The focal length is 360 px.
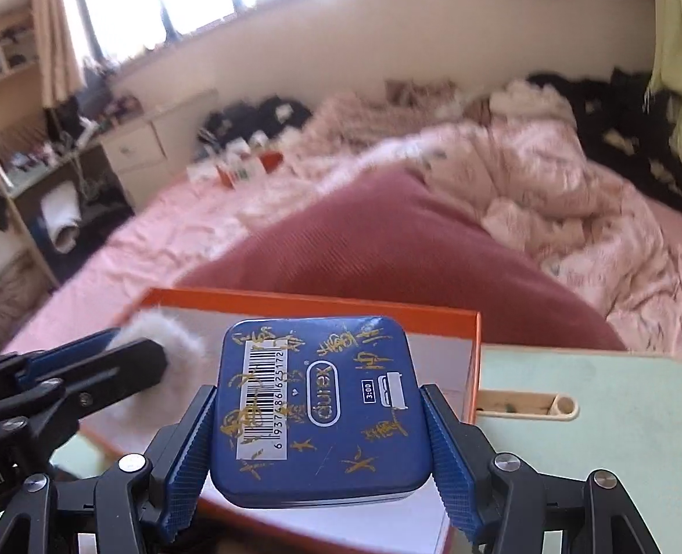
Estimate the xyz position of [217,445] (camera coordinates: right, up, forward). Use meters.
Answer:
(-0.033, -0.046, 0.085)

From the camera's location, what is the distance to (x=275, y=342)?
0.361ft

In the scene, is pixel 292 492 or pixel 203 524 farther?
pixel 203 524

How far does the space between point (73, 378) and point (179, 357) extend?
6.8cm

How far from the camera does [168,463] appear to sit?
0.221 feet

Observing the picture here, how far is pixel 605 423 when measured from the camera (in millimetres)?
171

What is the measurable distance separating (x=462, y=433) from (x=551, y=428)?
0.150m

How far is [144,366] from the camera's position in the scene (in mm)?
164

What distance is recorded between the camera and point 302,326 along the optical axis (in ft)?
0.380

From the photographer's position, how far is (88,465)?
0.186m

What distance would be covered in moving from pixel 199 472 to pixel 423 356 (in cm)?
13.7

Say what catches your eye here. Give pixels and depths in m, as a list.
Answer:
- blue tin (322, 410): 0.095 m

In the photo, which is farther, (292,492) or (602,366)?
(602,366)

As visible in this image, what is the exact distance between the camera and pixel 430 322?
0.192 meters

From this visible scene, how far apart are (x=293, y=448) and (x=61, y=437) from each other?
10.8 centimetres

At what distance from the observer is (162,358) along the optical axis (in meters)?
0.177

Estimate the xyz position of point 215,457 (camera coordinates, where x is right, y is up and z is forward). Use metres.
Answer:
(-0.034, -0.049, 0.083)
